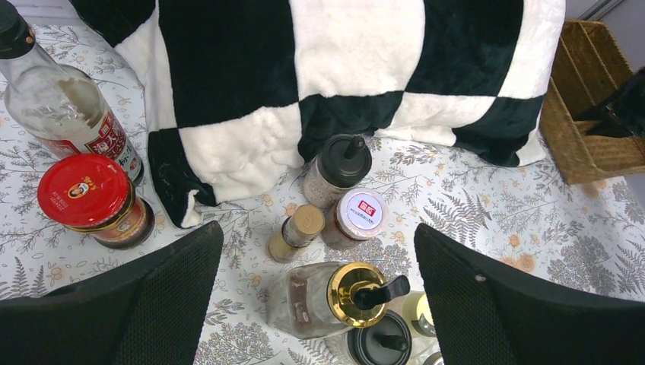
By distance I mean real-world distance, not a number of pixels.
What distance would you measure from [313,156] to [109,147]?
243mm

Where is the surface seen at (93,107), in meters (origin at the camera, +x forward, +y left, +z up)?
(0.272, 0.193, 0.066)

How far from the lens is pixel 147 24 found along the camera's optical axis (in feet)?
1.327

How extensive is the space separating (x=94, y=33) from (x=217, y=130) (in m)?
0.301

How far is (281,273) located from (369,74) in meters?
0.269

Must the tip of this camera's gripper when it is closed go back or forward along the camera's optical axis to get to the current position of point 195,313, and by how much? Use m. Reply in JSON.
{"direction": "back", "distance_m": 0.033}

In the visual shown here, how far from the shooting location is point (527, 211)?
56.9 centimetres

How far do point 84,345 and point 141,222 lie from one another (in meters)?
0.332

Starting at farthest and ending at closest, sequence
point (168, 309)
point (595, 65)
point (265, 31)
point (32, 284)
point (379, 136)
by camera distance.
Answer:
1. point (595, 65)
2. point (379, 136)
3. point (32, 284)
4. point (265, 31)
5. point (168, 309)

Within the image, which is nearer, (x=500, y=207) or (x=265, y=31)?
(x=265, y=31)

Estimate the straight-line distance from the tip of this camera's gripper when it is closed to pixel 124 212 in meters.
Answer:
0.236

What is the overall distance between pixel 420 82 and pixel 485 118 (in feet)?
0.515

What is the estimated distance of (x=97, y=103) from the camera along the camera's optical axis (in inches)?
10.86

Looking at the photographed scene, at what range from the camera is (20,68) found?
8.56 inches

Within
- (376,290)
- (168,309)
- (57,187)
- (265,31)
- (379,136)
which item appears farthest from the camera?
(379,136)

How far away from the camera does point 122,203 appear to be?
0.285 meters

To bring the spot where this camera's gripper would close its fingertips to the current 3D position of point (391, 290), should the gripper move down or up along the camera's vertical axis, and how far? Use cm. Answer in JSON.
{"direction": "down", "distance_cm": 2.8}

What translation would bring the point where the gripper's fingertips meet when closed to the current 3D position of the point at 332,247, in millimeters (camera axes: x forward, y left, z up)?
(303, -13, -66)

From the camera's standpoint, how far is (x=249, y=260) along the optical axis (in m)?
0.420

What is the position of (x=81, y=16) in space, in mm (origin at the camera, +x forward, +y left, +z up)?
(410, 307, 215)

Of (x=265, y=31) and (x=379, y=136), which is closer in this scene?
(x=265, y=31)

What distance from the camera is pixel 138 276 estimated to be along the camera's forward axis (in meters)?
0.084

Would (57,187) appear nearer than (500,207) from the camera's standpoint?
Yes

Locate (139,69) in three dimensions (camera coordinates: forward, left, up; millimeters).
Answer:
(431, 245, 155)

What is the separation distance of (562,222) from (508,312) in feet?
2.092

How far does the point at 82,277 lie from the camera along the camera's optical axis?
366 mm

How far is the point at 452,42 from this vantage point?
1.280 feet
